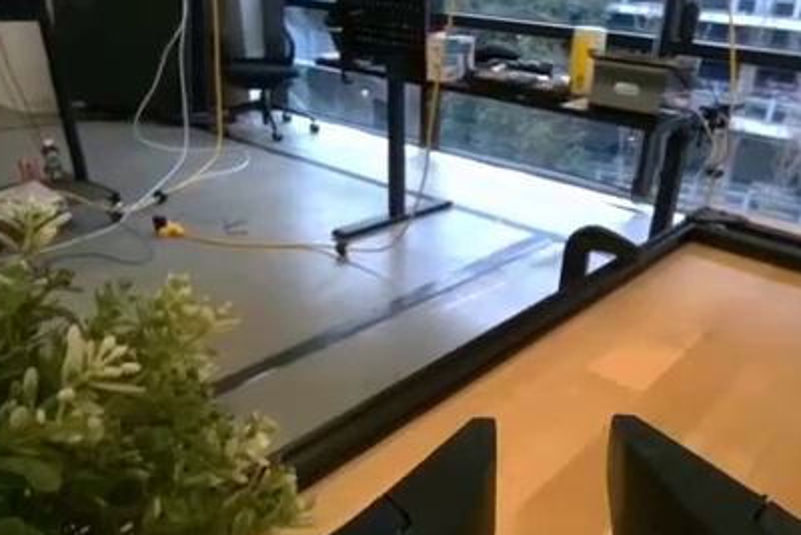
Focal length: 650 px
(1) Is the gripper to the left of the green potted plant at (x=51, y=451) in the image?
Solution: no
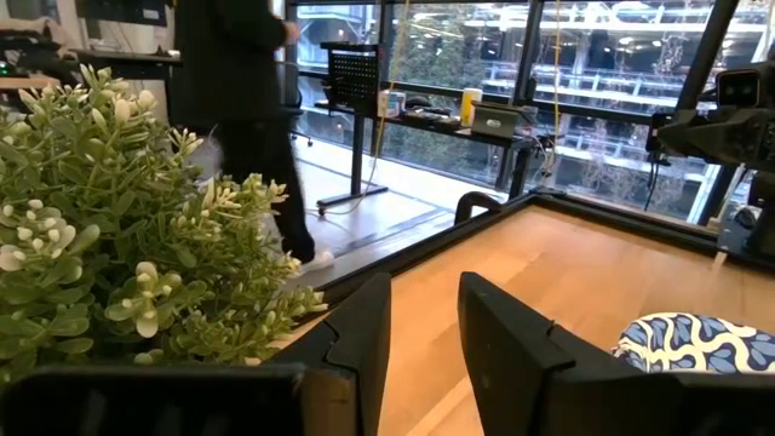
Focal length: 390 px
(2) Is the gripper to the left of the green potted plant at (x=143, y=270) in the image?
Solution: no
